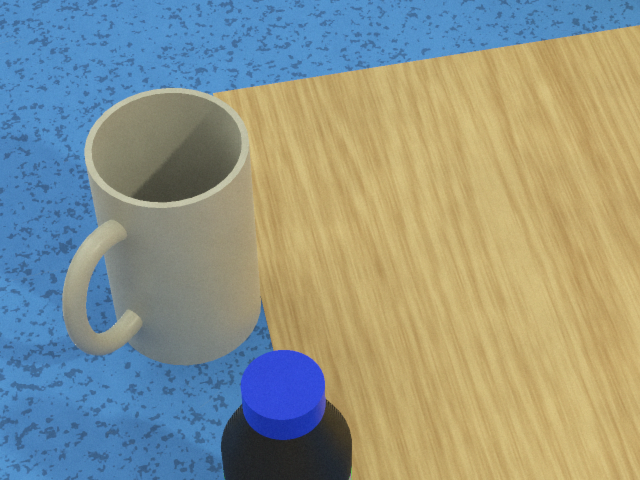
Q: Estimate depth: the mug seen at <169, 247>. Roughly is fine.
A: 0.63 m
Q: Depth check: is the spot at pixel <302, 397> in front of the spot at pixel <216, 290> from the camera's point of view? True or false?
A: true
Q: Report the depth value at the spot at pixel <466, 397>. Roughly is fine.
A: 0.69 m
Q: Work out how far the spot at pixel <366, 121> is from the camera's viewpoint. Roughly is fine.
A: 0.80 m
Q: how far away is the spot at pixel <84, 98> from the camera in this shot
Roughly is fine.
A: 0.81 m
Q: The spot at pixel <125, 288> is how far from the camera? Roughly is fine.
A: 0.67 m
Q: Tell me the distance from the camera to the spot at pixel <618, 320>. Roughly is fine.
A: 0.71 m
